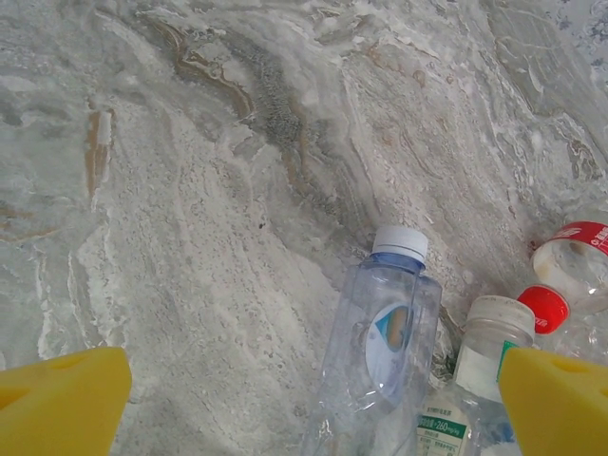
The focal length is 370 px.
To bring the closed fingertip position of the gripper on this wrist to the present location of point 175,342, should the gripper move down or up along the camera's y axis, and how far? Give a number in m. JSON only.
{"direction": "down", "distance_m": 0.025}

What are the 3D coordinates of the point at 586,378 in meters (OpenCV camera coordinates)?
(0.054, 0.029, 0.072)

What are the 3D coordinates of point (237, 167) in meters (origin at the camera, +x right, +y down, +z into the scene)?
(-0.043, -0.037, 0.229)

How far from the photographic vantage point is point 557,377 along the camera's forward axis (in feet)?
0.239

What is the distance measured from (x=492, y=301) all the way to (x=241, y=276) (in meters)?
0.161

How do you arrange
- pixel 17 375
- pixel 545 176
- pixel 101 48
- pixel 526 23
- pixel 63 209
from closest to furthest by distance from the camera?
pixel 17 375 → pixel 63 209 → pixel 101 48 → pixel 545 176 → pixel 526 23

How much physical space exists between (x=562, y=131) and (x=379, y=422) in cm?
34.2

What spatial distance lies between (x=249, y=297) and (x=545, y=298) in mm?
202

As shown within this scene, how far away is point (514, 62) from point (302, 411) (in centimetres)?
37.7

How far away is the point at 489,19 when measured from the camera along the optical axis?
1.210ft

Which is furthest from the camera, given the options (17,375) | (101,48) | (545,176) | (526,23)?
(526,23)

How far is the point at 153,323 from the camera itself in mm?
192

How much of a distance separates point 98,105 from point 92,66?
0.024 metres

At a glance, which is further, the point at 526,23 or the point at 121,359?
the point at 526,23

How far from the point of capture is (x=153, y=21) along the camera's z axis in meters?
0.228

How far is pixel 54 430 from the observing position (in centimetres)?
6.8

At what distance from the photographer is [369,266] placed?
21.1 cm

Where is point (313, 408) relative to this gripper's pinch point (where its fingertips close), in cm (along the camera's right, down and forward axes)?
(0.2, 7.0, 12.2)

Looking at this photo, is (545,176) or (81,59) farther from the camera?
(545,176)

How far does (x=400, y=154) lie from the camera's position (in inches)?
11.16

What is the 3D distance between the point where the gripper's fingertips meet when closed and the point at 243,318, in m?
0.125

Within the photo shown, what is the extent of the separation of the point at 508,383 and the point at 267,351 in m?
0.146

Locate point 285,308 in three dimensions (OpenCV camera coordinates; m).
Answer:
(-0.014, 0.047, 0.222)

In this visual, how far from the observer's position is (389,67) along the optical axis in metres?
0.299

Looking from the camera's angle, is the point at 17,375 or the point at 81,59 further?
the point at 81,59

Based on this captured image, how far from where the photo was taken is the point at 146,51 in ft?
0.729

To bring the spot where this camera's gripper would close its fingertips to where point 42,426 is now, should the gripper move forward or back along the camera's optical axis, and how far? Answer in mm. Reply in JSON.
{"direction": "back", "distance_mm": 27}
